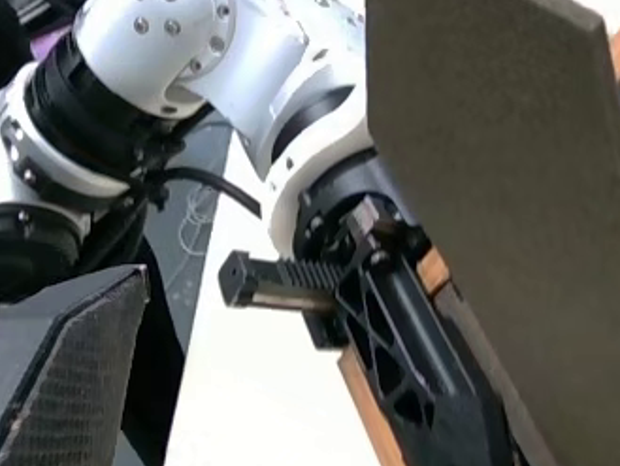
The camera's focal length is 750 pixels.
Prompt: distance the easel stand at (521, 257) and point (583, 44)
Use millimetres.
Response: Approximately 48 mm.

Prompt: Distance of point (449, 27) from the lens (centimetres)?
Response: The depth is 10.5 cm.

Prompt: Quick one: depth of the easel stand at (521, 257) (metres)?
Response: Roughly 0.125 m from the viewpoint.

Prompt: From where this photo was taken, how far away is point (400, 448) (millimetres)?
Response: About 186 mm.

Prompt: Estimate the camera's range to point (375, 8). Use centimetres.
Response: Depth: 12.1 cm.

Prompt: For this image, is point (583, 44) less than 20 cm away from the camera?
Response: Yes.

